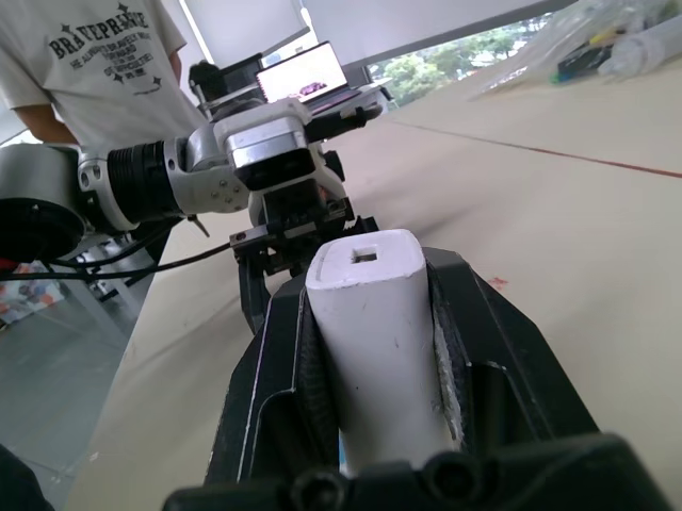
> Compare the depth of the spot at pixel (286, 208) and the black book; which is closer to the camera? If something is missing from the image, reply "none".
none
